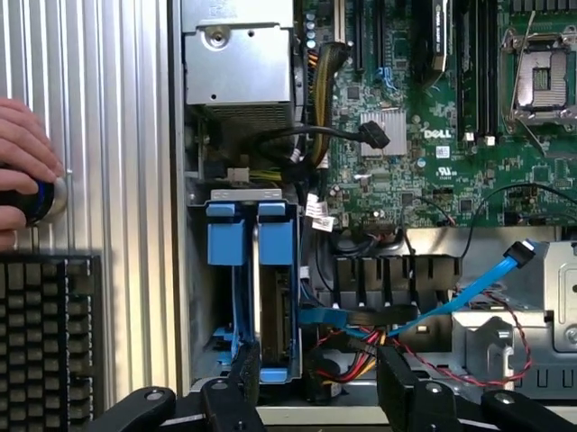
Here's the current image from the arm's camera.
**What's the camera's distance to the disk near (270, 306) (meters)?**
0.228m, roughly.

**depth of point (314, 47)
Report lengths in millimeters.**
Approximately 349mm.

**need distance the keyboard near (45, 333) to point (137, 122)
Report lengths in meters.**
They're about 0.239m apart.

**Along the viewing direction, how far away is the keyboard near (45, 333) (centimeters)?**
35.8cm from the camera.

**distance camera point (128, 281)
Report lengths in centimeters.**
About 38.8cm from the camera.

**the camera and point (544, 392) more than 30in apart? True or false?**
false

